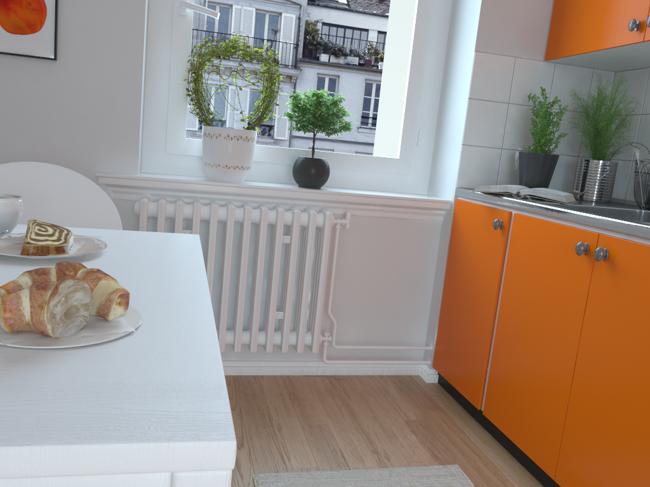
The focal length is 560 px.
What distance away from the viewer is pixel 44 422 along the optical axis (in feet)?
1.30

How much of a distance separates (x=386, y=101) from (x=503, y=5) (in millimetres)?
596

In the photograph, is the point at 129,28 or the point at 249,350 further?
the point at 249,350

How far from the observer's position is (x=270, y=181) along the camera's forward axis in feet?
8.03

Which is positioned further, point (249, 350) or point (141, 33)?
point (249, 350)

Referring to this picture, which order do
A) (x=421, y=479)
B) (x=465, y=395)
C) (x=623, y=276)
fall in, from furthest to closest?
(x=465, y=395), (x=421, y=479), (x=623, y=276)

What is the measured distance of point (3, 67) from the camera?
6.51 ft

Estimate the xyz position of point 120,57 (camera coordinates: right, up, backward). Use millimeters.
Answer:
(-688, 660, -2061)

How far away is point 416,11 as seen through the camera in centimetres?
244

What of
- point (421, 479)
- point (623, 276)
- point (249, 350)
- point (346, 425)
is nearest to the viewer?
point (623, 276)

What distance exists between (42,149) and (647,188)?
2.18 metres

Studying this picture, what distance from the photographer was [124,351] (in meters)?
0.53

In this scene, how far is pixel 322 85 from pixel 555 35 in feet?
3.14

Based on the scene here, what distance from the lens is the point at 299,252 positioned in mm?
2343

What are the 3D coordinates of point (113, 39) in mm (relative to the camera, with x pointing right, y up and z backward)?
(-707, 719, -2046)

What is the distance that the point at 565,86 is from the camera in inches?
93.5

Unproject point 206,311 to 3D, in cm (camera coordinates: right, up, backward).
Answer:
(-12, -9, -68)

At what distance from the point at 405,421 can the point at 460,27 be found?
1632 mm

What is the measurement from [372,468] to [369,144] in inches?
53.6

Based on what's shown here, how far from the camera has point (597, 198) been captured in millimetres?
2246

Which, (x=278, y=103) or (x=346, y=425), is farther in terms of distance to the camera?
(x=278, y=103)

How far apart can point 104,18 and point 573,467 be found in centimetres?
211

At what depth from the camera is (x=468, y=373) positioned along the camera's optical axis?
217 cm
